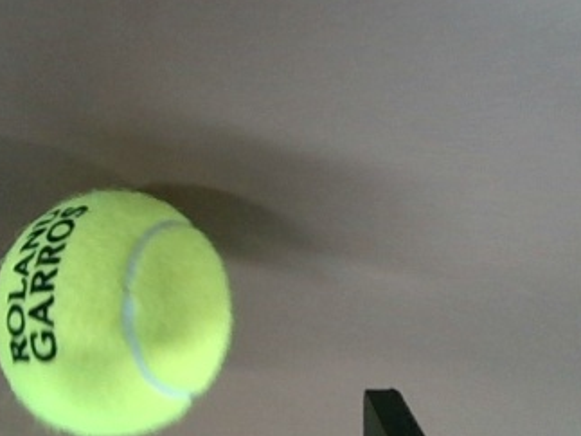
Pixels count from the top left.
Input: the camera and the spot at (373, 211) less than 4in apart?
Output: No.
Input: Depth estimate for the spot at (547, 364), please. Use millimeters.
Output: 257mm.
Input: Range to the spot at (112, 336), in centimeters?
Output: 17.6cm.
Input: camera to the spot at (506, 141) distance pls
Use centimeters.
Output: 21.1cm.
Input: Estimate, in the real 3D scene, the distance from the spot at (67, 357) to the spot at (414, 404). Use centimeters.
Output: 13.9cm.
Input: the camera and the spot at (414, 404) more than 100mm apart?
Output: Yes.
